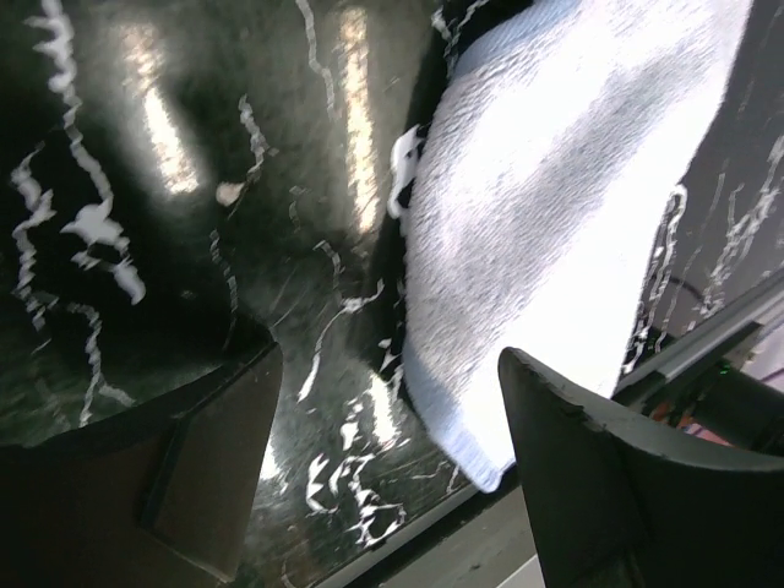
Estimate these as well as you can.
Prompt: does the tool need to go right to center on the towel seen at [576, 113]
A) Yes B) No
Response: A

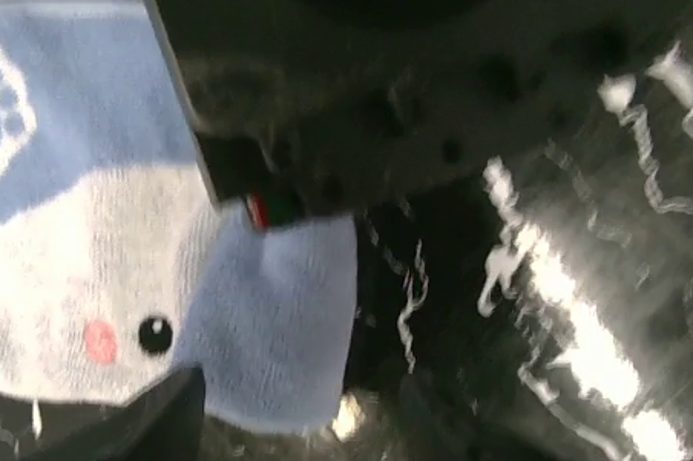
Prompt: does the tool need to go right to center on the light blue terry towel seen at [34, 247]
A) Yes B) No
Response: B

